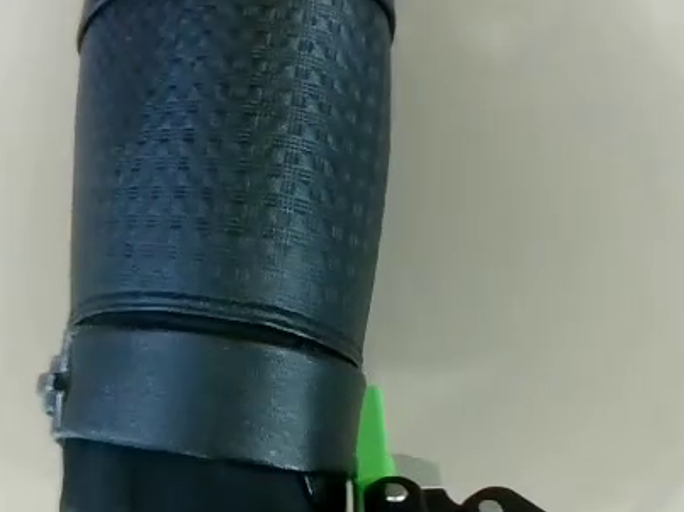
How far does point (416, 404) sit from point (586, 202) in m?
0.096

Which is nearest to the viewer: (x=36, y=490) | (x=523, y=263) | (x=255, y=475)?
(x=255, y=475)

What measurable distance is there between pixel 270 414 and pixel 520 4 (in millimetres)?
135

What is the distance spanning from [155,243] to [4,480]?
234 millimetres

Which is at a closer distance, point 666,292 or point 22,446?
point 666,292

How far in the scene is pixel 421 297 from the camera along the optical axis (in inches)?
8.11

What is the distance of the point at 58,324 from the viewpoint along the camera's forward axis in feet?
0.701

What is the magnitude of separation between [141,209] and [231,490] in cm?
4.9

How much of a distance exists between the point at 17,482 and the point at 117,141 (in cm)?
23.0

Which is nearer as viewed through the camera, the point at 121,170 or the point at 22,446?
the point at 121,170

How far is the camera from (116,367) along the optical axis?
0.313 feet

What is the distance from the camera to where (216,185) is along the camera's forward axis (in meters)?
0.100

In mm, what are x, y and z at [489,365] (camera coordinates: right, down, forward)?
(54, 40, 218)

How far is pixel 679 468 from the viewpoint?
245 millimetres

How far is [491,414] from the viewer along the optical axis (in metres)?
0.228

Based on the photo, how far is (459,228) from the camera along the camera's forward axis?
0.638 ft

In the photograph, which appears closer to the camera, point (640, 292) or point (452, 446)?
point (640, 292)

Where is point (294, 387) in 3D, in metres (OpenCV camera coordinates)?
(-0.008, 0.021, 0.098)

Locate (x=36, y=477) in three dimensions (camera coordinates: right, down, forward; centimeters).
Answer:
(-14.3, 10.4, 25.2)

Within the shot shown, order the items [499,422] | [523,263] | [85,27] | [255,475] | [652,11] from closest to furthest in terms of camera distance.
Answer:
[255,475], [85,27], [652,11], [523,263], [499,422]

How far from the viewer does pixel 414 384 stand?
22.2 cm

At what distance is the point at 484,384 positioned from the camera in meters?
0.222

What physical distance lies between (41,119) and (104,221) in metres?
0.101
